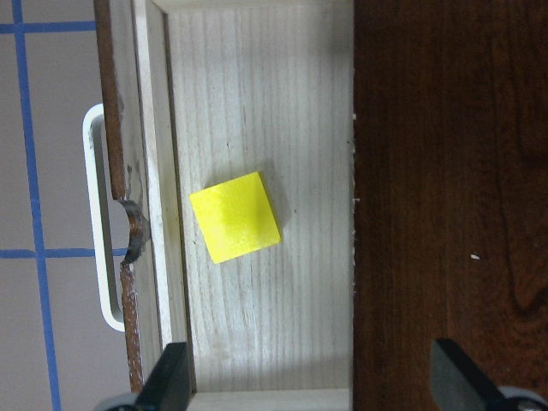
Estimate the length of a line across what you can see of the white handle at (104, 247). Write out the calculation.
Physical size ≈ 16.4 cm
Endpoints: (91, 108), (112, 327)
Size in the image = √((112 − 91)² + (327 − 108)²) = 220 px
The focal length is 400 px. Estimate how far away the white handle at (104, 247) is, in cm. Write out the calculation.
Depth = focal length × physical size / size in the image = 400 × 16.4 / 220 = 29.8 cm
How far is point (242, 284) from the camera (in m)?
0.320
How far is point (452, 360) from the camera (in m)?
0.127
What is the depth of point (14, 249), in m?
0.443
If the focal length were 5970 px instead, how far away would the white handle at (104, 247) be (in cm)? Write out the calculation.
Depth = focal length × physical size / size in the image = 5970 × 16.4 / 220 = 445.0 cm
